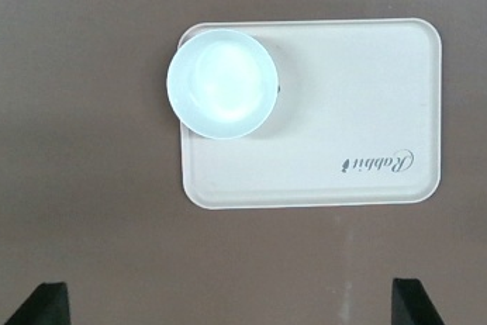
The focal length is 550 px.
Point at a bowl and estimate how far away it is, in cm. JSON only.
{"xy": [221, 78], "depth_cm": 62.1}
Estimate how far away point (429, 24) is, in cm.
63.6
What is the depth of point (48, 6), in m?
0.627
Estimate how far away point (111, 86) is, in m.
0.638
